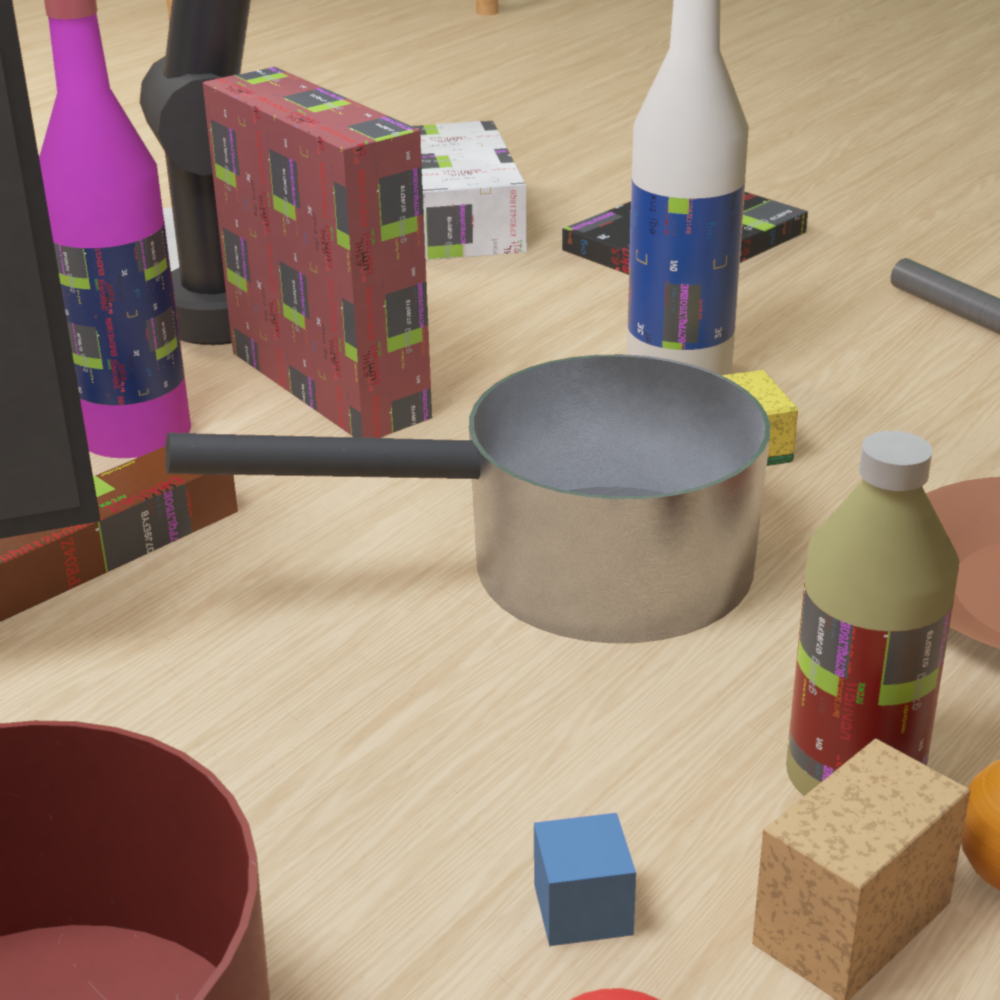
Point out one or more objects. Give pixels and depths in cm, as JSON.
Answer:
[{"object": "pot", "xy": [579, 447], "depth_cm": 100.8}]

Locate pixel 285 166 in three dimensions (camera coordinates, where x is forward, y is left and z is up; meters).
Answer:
(1.041, 0.139, 0.216)

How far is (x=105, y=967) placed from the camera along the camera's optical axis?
27.15 inches

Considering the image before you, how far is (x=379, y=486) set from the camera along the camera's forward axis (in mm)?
1037

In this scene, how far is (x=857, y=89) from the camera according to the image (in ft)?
5.681

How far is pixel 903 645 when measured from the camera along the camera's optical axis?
71.5 centimetres

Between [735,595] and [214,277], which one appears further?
[214,277]

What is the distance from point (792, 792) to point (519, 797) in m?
0.133

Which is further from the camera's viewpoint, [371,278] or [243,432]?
[243,432]

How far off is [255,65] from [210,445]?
111.0 centimetres

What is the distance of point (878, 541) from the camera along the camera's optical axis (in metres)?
0.702

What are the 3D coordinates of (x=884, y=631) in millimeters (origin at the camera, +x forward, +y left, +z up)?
(711, -170, -58)

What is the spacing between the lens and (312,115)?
1.031 meters

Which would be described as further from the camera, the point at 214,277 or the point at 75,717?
the point at 214,277

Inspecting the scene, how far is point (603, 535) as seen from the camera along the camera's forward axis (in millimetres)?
851

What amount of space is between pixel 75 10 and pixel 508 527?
0.399m

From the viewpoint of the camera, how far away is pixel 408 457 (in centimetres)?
87.4

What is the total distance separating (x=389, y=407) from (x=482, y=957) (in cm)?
47.1
